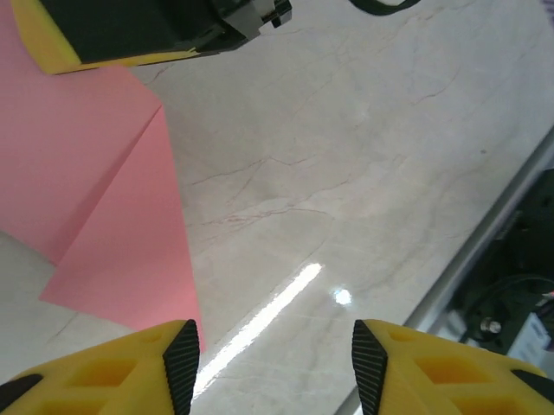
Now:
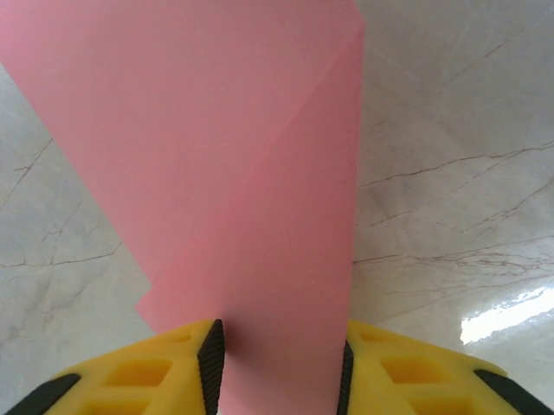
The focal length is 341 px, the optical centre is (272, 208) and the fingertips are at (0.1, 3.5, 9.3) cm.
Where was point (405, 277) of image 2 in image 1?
[197, 234]
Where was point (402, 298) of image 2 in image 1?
[198, 245]
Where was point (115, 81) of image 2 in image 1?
out of view
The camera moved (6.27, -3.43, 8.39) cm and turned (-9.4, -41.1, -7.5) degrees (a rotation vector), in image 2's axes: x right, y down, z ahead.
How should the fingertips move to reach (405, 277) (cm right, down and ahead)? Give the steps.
In image 1: (197, 234)
Lens distortion: small
With the camera's turn undone = (197, 234) rotated by (9.4, 41.1, 7.5) degrees = (460, 182)
Shift in y = 182 - 277 = -95 px
Pixels from centre = 182 - 208 = -26 px
Depth = (focal length * move down - pixels from centre * move ahead) / shift = (341 * (-3.43) - (-26) * 8.39) / (-95) = (-1169.63 - (-218.14)) / (-95) = -951.49 / (-95) = 10.0 cm
Right of the camera = (x - centre x) * depth / focal length = (405 - 272) * 10.0 / 341 = 3.9 cm
Down from the camera = (y - centre y) * depth / focal length = (277 - 208) * 10.0 / 341 = 2.0 cm
From the fingertips = (right, down, depth) - fingertips = (3.9, 2.0, 10.0) - (0.1, 3.5, 9.3) = (3.8, -1.5, 0.7) cm
Between the fingers? maybe
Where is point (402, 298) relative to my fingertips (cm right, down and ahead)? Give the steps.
In image 1: (198, 245)
Lens distortion: small
With the camera's turn undone = (198, 245) rotated by (9.4, 41.1, 7.5) degrees = (459, 194)
Shift in y = 194 - 298 = -104 px
Pixels from centre = 194 - 208 = -14 px
Depth = (focal length * move down - pixels from centre * move ahead) / shift = (341 * (-3.43) - (-14) * 8.39) / (-104) = (-1169.63 - (-117.46)) / (-104) = -1052.17 / (-104) = 10.1 cm
Right of the camera = (x - centre x) * depth / focal length = (402 - 272) * 10.1 / 341 = 3.9 cm
Down from the camera = (y - centre y) * depth / focal length = (298 - 208) * 10.1 / 341 = 2.7 cm
From the fingertips = (right, down, depth) - fingertips = (3.9, 2.7, 10.1) - (0.1, 3.5, 9.3) = (3.8, -0.8, 0.8) cm
Between the fingers? maybe
